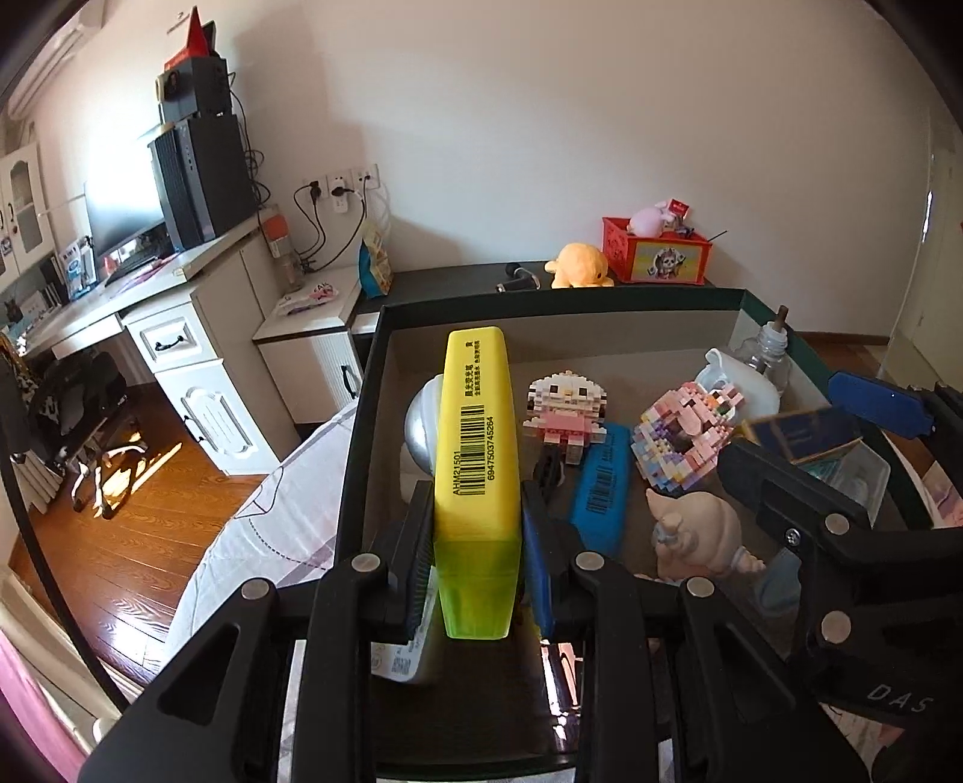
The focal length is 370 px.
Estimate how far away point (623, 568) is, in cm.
7.3
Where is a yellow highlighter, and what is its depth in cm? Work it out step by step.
Location: (476, 458)
Edges: (434, 483), (519, 483)
Apparent size = 519 - 434 = 85 px
Real size ≈ 2.5 cm
Distance from the camera = focal length × real size / apparent size = 370 × 2.5 / 85 = 10.9 cm
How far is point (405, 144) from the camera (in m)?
0.940
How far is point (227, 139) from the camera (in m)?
0.706
